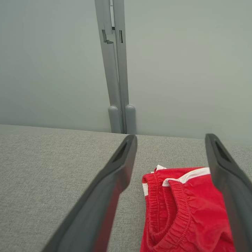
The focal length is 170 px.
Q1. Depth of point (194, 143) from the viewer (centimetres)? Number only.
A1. 35.8

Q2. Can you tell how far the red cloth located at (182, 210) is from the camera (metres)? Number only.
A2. 0.190

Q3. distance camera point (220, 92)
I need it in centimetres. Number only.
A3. 53.3

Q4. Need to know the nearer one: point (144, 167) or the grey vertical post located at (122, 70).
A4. point (144, 167)

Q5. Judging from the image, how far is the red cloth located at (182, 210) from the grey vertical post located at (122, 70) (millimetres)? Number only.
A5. 473

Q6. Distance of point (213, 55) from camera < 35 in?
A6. yes

